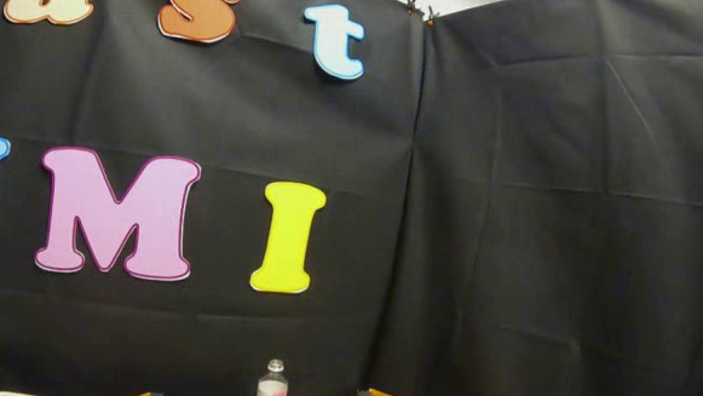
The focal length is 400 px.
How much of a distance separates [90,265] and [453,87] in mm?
1145

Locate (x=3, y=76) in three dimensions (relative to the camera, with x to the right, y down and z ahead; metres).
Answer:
(-0.738, -0.339, 0.558)

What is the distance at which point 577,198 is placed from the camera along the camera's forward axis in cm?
79.9

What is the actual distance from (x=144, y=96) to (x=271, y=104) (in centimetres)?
31.1

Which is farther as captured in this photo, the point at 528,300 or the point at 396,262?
the point at 396,262

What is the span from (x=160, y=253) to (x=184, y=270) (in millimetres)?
71

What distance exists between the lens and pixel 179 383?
0.770 metres

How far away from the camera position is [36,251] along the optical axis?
61.4 cm

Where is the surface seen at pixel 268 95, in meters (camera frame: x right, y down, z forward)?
(-0.197, -0.293, 0.921)

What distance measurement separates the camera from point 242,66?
0.886 metres

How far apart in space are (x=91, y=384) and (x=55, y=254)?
36.9cm

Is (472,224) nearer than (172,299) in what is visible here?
No

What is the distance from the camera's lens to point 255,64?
2.969 feet

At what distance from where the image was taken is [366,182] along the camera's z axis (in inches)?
41.78

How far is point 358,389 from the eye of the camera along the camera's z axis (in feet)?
3.404

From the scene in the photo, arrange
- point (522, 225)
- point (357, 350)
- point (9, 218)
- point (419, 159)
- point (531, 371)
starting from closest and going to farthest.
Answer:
point (9, 218) < point (531, 371) < point (522, 225) < point (357, 350) < point (419, 159)

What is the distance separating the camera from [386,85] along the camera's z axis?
114.1 centimetres

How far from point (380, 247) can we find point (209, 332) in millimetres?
525

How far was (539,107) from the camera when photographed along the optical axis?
0.931 m

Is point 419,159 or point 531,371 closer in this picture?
point 531,371

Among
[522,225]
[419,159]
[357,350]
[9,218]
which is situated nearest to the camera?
[9,218]

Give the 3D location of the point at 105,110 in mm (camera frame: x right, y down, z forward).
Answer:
(-518, -230, 702)

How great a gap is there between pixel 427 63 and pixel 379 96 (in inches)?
11.87
